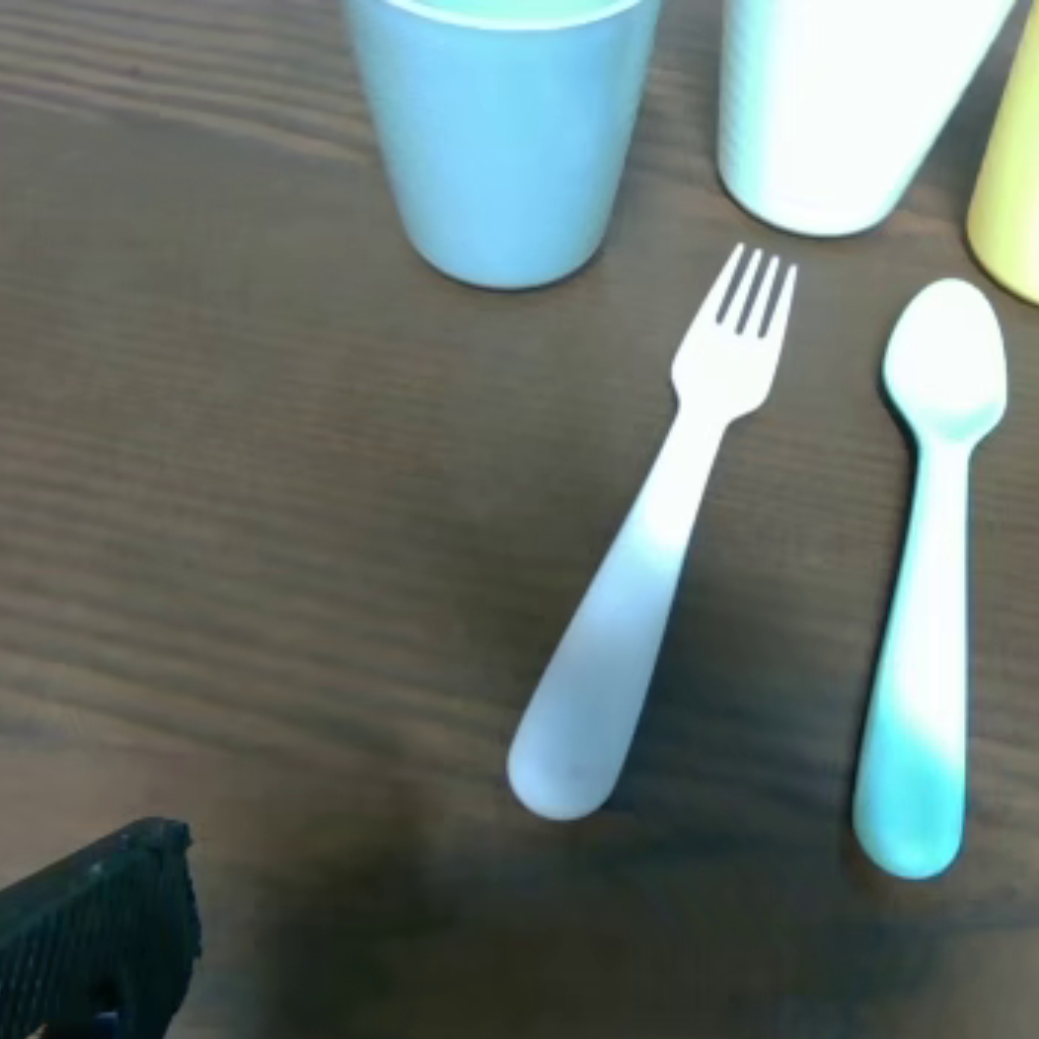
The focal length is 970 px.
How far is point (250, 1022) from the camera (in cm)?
16.6
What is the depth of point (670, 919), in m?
0.18
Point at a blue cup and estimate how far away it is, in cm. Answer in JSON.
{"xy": [504, 78], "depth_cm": 19.7}
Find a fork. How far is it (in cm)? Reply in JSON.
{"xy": [569, 744], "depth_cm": 19.4}
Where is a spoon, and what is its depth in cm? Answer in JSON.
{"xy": [945, 368], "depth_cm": 25.3}
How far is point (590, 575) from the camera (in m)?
0.22
